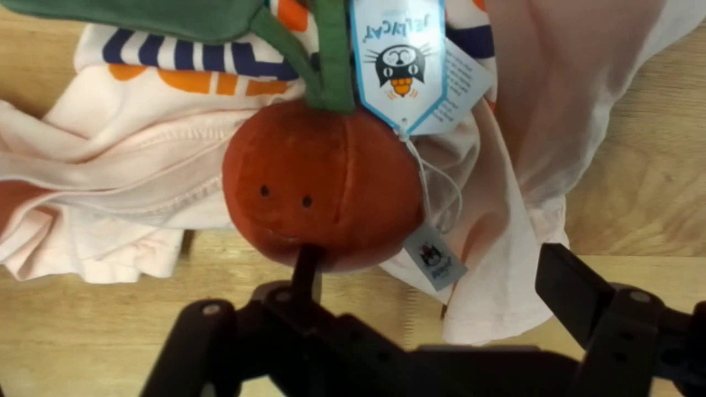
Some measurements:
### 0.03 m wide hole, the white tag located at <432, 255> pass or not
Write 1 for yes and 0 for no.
1

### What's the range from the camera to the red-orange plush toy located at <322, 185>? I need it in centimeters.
14.4 cm

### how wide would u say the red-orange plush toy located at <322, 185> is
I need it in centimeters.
4.9 cm

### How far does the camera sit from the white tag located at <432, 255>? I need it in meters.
0.175 m

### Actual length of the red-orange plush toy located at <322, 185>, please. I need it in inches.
3.1 in

